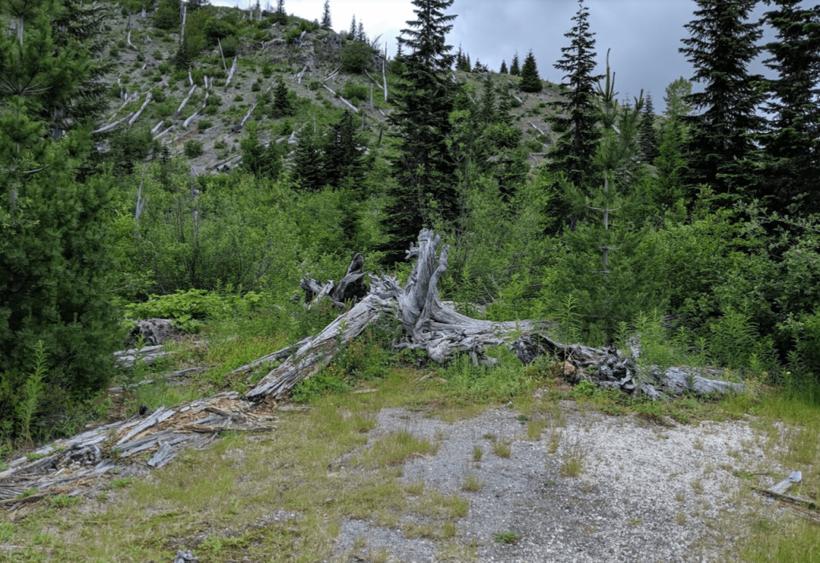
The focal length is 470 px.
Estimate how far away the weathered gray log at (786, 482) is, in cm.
473.4
